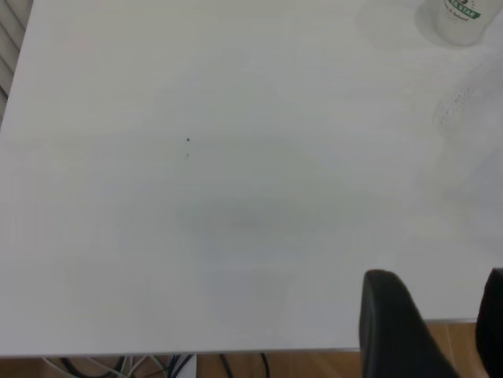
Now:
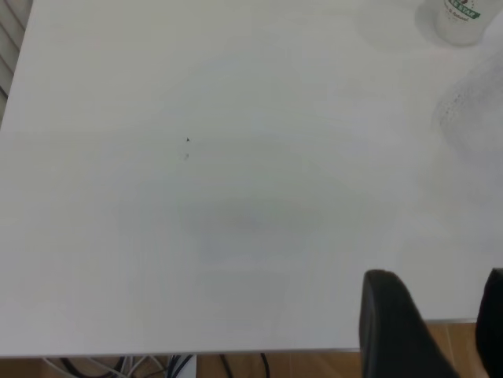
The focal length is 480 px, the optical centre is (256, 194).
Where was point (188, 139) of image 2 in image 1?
[188, 139]
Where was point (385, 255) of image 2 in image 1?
[385, 255]
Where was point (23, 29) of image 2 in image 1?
[23, 29]
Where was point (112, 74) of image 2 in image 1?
[113, 74]
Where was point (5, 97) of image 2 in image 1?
[5, 97]
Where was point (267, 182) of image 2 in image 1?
[268, 182]
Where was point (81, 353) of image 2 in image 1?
[81, 353]
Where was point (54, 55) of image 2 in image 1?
[54, 55]
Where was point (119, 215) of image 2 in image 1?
[119, 215]
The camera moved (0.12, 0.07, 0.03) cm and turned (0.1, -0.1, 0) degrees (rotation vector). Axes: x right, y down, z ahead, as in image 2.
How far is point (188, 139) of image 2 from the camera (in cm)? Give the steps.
In image 1: (188, 139)
Lens distortion: small
With the camera's turn undone = (188, 139) rotated by (-0.1, 0.1, 0) degrees = (189, 140)
Parallax in x = 189 - 188 = 1 px, too small to triangulate
Depth by eye ≈ 55.8 cm
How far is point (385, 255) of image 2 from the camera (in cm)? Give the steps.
In image 1: (385, 255)
Lens distortion: small
With the camera's turn undone = (385, 255) rotated by (-0.1, 0.1, 0) degrees = (386, 256)
Parallax in x = 386 - 385 = 1 px, too small to triangulate
Depth by eye ≈ 49.6 cm
